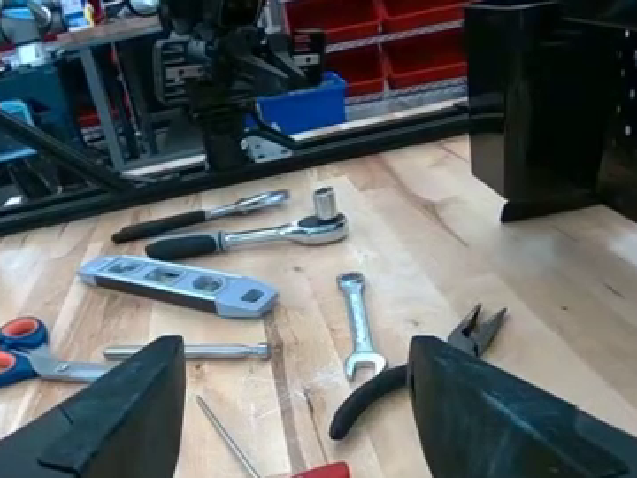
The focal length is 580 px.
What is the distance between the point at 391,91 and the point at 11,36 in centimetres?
225.9

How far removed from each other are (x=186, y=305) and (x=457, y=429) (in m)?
0.396

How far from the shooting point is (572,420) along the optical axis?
7.5 cm

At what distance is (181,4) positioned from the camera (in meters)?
0.568

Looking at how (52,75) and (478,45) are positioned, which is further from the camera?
(52,75)

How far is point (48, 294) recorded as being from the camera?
52.2 centimetres

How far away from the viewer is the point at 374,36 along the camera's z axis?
11.969ft

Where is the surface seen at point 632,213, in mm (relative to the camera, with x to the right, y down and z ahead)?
(227, -18, 451)

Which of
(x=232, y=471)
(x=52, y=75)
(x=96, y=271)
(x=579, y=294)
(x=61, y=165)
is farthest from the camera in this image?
(x=52, y=75)

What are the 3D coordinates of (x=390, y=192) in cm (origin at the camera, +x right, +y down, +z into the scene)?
(7.4, -4.9, 62.9)

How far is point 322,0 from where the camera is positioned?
3.571 m

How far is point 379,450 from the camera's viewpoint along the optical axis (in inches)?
11.79

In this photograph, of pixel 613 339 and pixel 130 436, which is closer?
pixel 130 436

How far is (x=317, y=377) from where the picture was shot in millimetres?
360

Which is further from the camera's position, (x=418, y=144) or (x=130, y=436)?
(x=418, y=144)

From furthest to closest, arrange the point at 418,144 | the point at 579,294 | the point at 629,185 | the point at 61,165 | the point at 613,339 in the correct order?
the point at 418,144 > the point at 61,165 > the point at 629,185 > the point at 579,294 > the point at 613,339

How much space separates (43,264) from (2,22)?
222.7 centimetres

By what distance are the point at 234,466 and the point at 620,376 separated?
0.214 metres

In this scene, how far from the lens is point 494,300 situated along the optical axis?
0.413 metres

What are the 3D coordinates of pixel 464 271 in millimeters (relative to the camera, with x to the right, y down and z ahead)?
(109, 26, 454)

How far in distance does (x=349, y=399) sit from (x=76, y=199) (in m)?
0.566

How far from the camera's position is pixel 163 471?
0.279ft

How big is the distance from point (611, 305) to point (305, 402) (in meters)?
0.207
